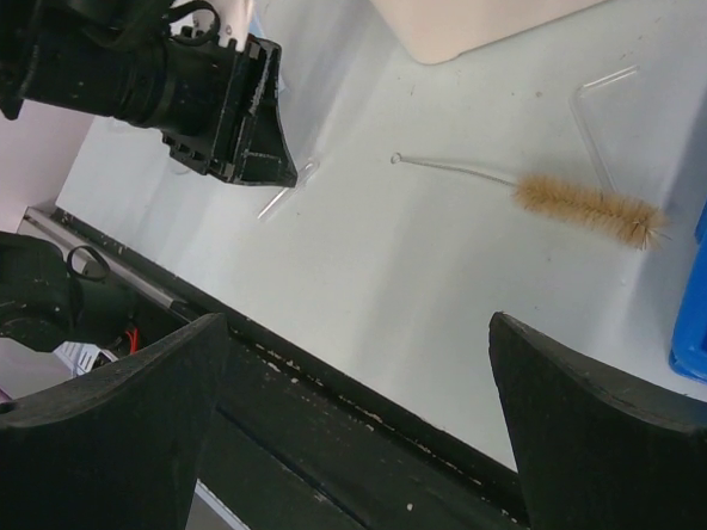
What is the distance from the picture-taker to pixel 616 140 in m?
0.303

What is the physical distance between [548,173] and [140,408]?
30.3 cm

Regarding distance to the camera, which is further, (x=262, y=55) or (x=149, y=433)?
(x=262, y=55)

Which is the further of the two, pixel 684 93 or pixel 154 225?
pixel 154 225

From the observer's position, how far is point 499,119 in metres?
0.349

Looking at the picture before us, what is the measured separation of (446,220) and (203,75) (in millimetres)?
192

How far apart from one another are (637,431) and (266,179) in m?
0.338

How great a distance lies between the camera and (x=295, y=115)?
458 millimetres

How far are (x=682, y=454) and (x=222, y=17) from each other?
33.2cm

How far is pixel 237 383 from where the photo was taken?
40.5cm

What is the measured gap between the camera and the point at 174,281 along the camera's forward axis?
19.12 inches

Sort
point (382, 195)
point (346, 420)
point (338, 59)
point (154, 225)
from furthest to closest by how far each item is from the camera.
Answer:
point (154, 225), point (338, 59), point (382, 195), point (346, 420)

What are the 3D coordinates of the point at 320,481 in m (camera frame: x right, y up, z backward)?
(-0.024, -0.161, -0.342)

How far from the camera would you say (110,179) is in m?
0.592

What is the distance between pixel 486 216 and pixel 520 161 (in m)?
0.046

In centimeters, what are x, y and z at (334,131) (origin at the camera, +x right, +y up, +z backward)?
(-1.7, 12.1, -42.7)

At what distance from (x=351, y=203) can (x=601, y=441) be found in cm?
33.1

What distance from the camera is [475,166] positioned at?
1.144 feet

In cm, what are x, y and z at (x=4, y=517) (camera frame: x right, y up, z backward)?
(-4.6, -3.3, -6.1)

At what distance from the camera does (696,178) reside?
0.900ft

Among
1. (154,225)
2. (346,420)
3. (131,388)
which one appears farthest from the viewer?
(154,225)

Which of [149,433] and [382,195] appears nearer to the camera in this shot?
[149,433]

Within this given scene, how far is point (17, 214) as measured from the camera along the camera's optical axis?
0.665 metres
